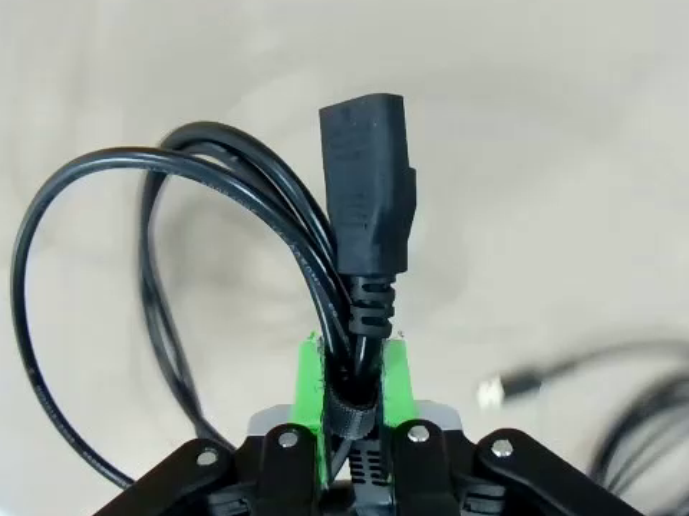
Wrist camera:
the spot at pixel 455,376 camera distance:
28.0 centimeters
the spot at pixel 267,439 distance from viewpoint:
10.8 centimeters
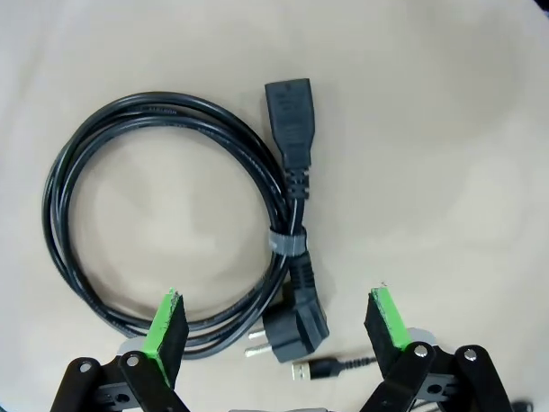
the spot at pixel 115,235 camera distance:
18.4 centimeters
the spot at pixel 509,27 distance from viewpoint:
15.9 centimeters
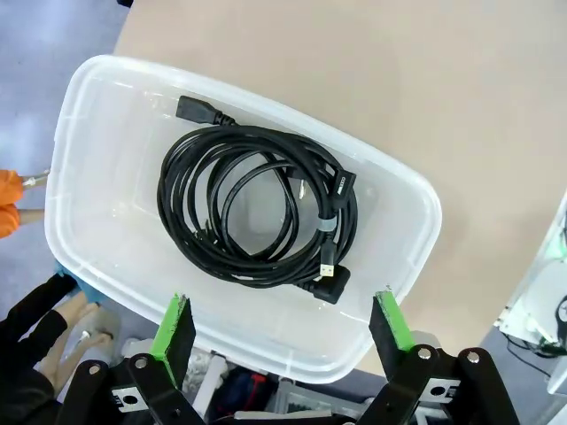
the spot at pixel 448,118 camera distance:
30.3 centimeters
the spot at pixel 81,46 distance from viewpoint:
115.9 centimeters
